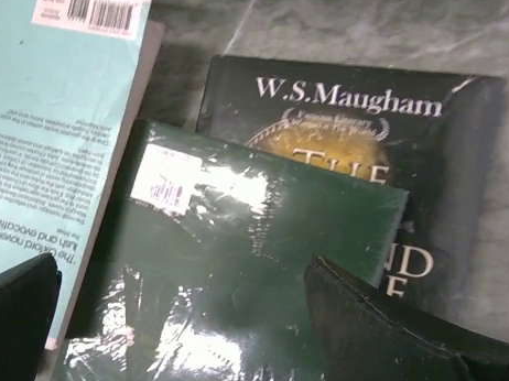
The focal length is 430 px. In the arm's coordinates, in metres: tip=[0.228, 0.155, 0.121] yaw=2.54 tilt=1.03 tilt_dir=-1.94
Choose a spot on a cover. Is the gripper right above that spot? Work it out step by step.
Cover: pixel (411, 131)
Going straight down, the gripper lands at: (240, 265)
Error right in the picture ≈ 0.084 m
Error up in the picture ≈ 0.066 m
Picture right, in the arm's axes = (cos(yaw), sin(yaw)) = (cos(2.54), sin(2.54)) = (-0.824, 0.566)
Picture up, in the arm's axes = (-sin(yaw), cos(yaw)) = (-0.566, -0.824)
Move = error right × picture right + error up × picture up = 0.084 × (-0.824, 0.566) + 0.066 × (-0.566, -0.824) = (-0.107, -0.007) m
Goal = tip + move = (0.228, 0.155) + (-0.107, -0.007) = (0.121, 0.148) m
Distance to move = √((-0.107)² + (-0.007)²) = 0.107 m
Lined up (within 0.02 m)? 0.107 ≥ 0.02, so no
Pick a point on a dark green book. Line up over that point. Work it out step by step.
Dark green book: pixel (188, 374)
Going straight down, the gripper lands at: (240, 265)
Error right in the picture ≈ -0.029 m
Error up in the picture ≈ -0.057 m
Picture right, in the arm's axes = (cos(yaw), sin(yaw)) = (cos(2.54), sin(2.54)) = (-0.824, 0.566)
Picture up, in the arm's axes = (-sin(yaw), cos(yaw)) = (-0.566, -0.824)
Move = error right × picture right + error up × picture up = -0.029 × (-0.824, 0.566) + (-0.057) × (-0.566, -0.824) = (0.056, 0.031) m
Goal = tip + move = (0.228, 0.155) + (0.056, 0.031) = (0.284, 0.186) m
Distance to move = √(0.056² + 0.031²) = 0.064 m
Lined up to begin with (within 0.02 m)? 0.064 ≥ 0.02, so no
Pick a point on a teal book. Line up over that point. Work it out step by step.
Teal book: pixel (0, 178)
Going straight down, the gripper lands at: (240, 265)
Error right in the picture ≈ -0.129 m
Error up in the picture ≈ 0.047 m
Picture right, in the arm's axes = (cos(yaw), sin(yaw)) = (cos(2.54), sin(2.54)) = (-0.824, 0.566)
Picture up, in the arm's axes = (-sin(yaw), cos(yaw)) = (-0.566, -0.824)
Move = error right × picture right + error up × picture up = -0.129 × (-0.824, 0.566) + 0.047 × (-0.566, -0.824) = (0.080, -0.112) m
Goal = tip + move = (0.228, 0.155) + (0.080, -0.112) = (0.308, 0.043) m
Distance to move = √(0.080² + (-0.112)²) = 0.138 m
Lined up to begin with (within 0.02 m)? 0.138 ≥ 0.02, so no
